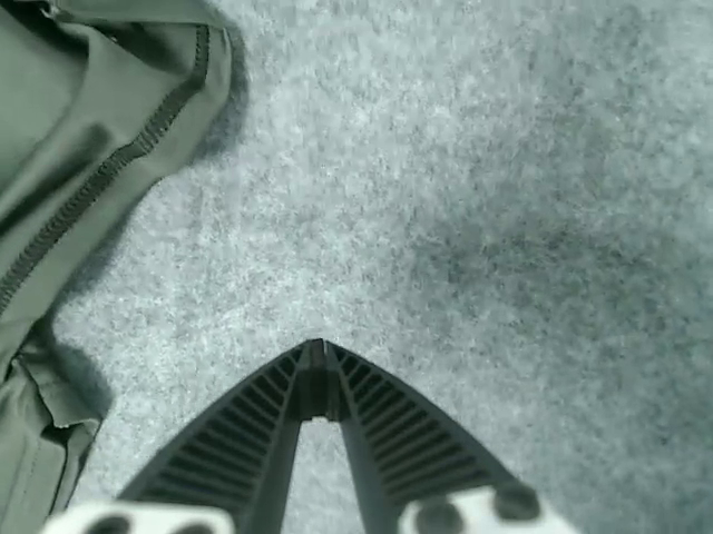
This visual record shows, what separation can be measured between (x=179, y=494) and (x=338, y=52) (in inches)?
6.23

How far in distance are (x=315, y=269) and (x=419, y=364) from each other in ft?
0.17

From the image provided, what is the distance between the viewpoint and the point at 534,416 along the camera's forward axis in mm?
183

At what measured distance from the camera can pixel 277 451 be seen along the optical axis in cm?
9.5

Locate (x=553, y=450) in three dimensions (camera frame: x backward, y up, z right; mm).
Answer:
(-182, -66, 71)

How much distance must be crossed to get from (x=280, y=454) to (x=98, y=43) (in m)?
0.15

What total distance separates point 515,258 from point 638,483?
0.09 metres

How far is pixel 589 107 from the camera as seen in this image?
7.01 inches

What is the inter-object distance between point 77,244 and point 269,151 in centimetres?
7.6

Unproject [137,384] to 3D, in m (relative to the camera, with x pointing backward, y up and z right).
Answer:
(-0.198, -0.046, -0.085)

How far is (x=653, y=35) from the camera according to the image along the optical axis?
176mm

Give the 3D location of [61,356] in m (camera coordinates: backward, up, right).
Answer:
(-0.201, -0.035, -0.116)

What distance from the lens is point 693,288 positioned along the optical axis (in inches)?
6.97

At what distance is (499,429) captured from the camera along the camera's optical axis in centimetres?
18.3

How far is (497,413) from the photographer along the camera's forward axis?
18.3 cm

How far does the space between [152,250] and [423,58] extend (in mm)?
126

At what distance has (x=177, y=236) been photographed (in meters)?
0.20

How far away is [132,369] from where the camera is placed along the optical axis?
0.20m

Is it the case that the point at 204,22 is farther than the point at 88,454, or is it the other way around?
the point at 88,454
